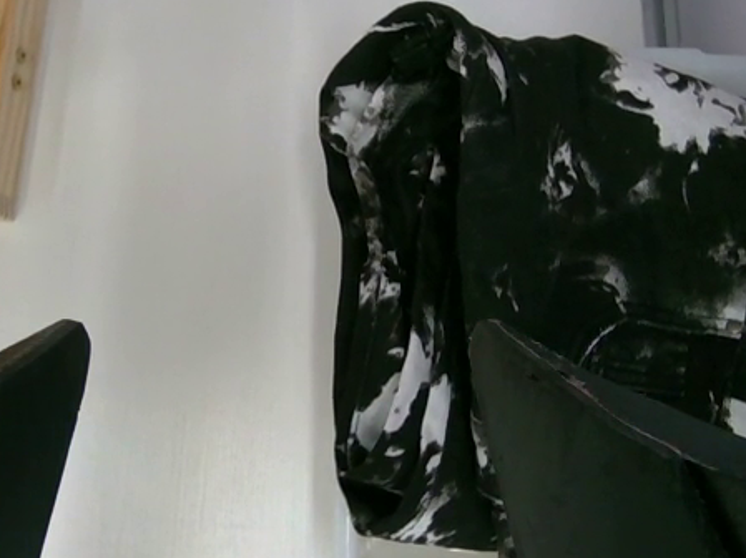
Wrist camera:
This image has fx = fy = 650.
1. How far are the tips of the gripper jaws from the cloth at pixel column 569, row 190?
roughly 0.238 metres
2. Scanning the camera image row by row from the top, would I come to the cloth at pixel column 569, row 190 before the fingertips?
yes
